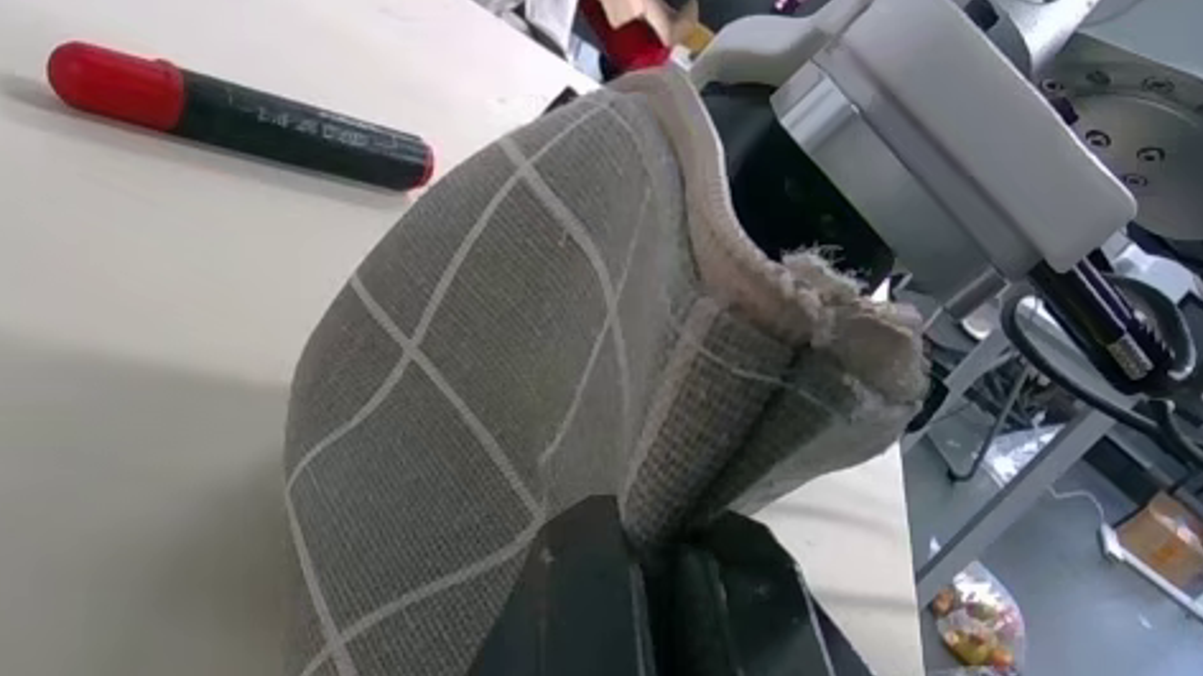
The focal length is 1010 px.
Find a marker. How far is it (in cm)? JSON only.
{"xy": [133, 90], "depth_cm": 28.0}
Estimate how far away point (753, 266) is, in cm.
7.1
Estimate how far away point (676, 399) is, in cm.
7.5
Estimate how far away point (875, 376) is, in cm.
7.2
